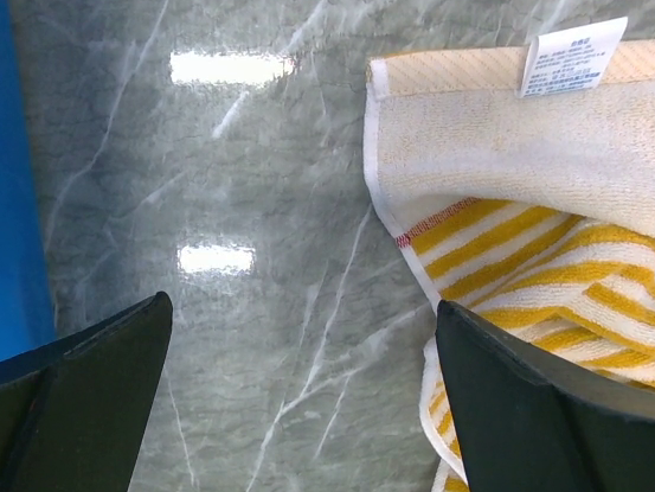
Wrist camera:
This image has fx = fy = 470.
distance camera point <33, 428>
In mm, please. 78 mm
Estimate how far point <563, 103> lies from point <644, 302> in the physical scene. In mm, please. 98 mm
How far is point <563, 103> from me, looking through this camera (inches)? 8.2 in
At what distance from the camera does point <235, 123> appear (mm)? 207 mm
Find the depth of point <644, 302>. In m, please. 0.211 m
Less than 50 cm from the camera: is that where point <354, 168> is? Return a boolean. true
